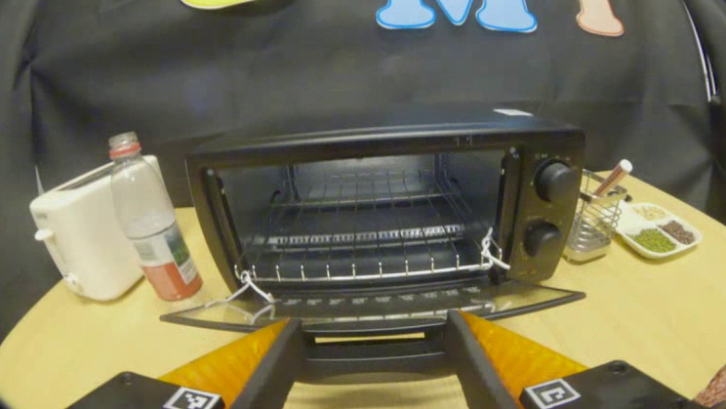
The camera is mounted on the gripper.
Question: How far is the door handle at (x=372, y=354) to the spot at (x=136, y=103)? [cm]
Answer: 68.7 cm

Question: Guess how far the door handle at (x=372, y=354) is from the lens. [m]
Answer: 0.140 m

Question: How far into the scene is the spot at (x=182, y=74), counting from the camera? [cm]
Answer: 49.5 cm

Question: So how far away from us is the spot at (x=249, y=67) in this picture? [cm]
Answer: 50.9 cm

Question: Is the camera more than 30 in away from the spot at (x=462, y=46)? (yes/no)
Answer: No

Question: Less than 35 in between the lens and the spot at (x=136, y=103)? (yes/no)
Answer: Yes

